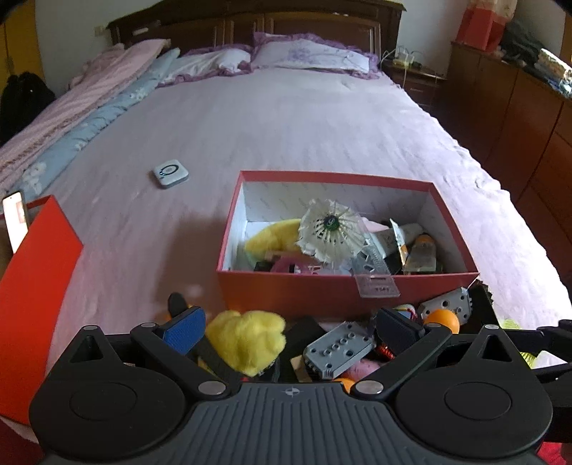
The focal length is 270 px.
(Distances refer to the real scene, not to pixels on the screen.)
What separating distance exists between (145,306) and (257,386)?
30.4 cm

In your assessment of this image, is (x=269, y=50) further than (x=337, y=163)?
Yes

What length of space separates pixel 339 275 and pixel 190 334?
0.147m

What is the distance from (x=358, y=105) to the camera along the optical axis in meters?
0.827

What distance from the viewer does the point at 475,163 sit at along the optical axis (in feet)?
2.010

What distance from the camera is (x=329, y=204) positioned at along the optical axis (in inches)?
9.78

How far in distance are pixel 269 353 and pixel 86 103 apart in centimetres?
111.0

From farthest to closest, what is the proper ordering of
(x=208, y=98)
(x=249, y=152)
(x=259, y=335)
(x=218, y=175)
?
(x=208, y=98) → (x=249, y=152) → (x=218, y=175) → (x=259, y=335)

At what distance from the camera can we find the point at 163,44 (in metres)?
1.164

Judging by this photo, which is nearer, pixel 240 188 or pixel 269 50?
pixel 240 188

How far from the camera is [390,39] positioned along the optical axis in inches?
52.61

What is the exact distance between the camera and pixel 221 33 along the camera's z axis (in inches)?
50.12

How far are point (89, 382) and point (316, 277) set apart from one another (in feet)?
0.648

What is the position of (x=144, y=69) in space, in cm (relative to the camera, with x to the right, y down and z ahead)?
(-79.8, -94.7, 104.5)

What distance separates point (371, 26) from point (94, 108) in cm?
166.4

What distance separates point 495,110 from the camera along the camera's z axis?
1093 mm

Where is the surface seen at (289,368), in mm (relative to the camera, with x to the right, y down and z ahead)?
(-3, 118, 238)

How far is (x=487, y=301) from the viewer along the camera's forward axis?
23.9 centimetres

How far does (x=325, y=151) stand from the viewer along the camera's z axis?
57.7cm

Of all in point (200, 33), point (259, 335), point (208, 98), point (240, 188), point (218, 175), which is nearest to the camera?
point (259, 335)

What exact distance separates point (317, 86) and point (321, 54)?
1.722 feet

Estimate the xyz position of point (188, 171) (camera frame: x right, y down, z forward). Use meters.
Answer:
(-0.212, -0.150, 0.506)

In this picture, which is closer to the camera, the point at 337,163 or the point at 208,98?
the point at 337,163
